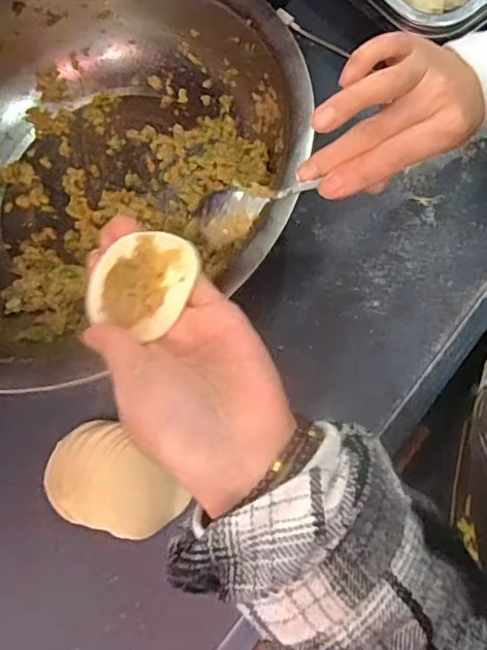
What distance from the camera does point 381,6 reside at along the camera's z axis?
1.385ft

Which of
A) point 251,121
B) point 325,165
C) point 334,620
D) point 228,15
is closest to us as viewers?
point 334,620

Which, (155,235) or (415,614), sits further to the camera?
(155,235)

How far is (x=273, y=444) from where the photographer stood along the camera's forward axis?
26.4 centimetres

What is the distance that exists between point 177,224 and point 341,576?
11.27 inches

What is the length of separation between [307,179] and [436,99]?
85 millimetres

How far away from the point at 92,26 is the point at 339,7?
0.232 m

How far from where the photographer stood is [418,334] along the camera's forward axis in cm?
42.6

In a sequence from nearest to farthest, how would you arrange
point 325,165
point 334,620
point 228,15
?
1. point 334,620
2. point 325,165
3. point 228,15

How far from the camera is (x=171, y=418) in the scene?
26.9 cm

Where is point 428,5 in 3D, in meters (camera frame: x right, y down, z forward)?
(0.159, -0.274, 0.432)

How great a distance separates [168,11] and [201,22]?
3.1cm

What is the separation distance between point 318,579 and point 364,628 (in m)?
0.031

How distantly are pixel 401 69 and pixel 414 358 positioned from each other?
218 millimetres

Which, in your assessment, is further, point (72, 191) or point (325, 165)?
point (72, 191)

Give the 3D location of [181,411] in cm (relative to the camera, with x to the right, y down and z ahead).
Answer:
(-2.4, 3.2, 26.9)

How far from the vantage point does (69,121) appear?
0.522 meters

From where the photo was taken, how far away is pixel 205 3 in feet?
1.426

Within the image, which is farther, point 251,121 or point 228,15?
point 251,121

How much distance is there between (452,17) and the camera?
0.407m

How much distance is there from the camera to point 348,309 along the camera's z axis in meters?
0.441

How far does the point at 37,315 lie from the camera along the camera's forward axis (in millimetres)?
470

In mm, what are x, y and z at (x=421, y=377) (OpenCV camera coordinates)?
(130, 33, 418)
